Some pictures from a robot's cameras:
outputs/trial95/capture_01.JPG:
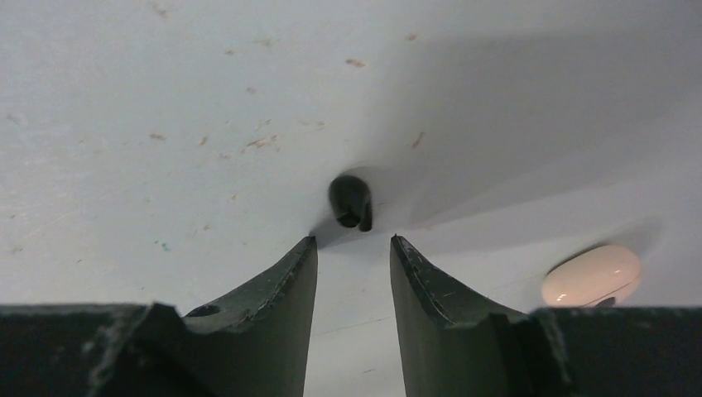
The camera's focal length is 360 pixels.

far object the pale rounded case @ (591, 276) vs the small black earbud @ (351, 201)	The pale rounded case.
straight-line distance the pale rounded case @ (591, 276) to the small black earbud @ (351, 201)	152 millimeters.
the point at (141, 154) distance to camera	108 millimeters.
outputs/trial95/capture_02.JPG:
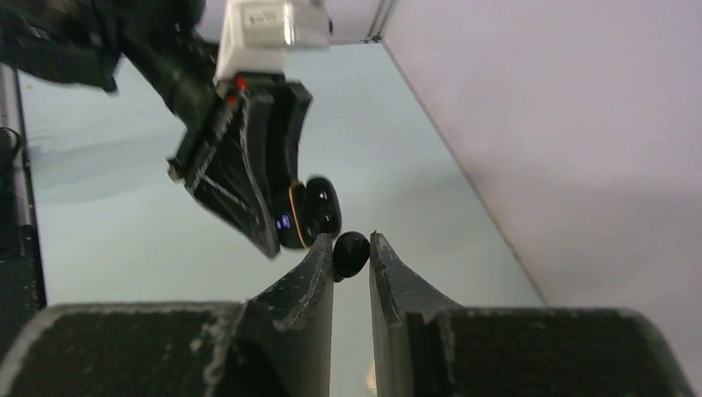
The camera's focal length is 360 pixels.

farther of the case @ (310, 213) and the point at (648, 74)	The point at (648, 74).
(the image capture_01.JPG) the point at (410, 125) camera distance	122 millimeters.
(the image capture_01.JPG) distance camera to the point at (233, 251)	144 millimeters.
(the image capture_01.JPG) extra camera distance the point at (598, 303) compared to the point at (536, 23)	90 millimeters.
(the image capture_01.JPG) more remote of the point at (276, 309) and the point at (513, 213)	The point at (513, 213).
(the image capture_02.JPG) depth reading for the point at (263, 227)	260 millimeters.
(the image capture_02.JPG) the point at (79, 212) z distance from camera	487 millimeters.
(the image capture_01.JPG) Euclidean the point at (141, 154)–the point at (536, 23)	127 millimeters.
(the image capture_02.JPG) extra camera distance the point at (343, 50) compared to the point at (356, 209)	202 millimeters.
